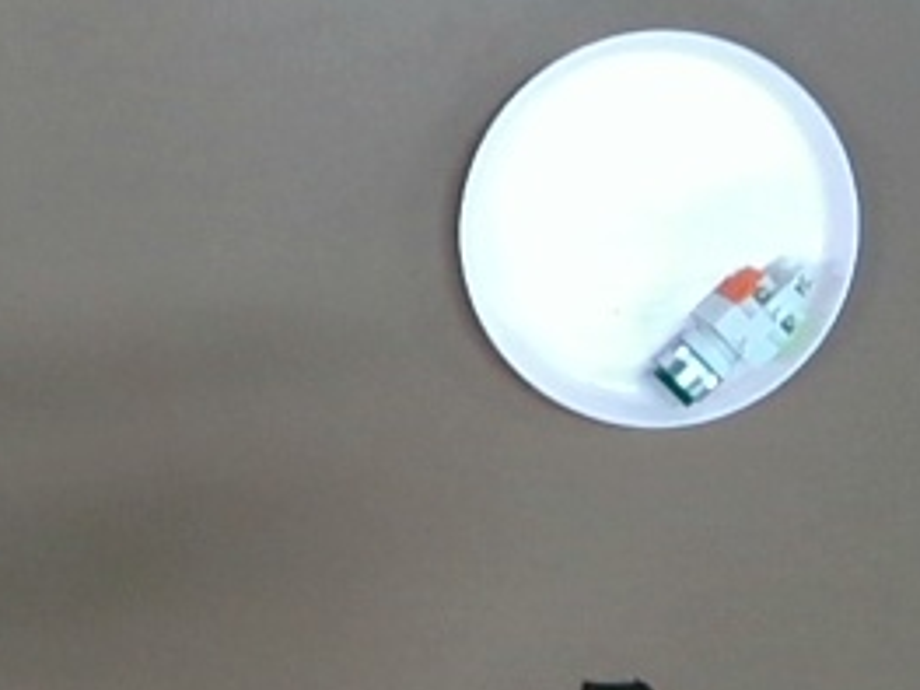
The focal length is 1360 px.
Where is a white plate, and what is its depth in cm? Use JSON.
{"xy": [655, 162], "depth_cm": 63.7}
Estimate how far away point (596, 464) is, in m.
0.657
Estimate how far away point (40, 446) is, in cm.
66.6
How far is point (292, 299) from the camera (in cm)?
65.6
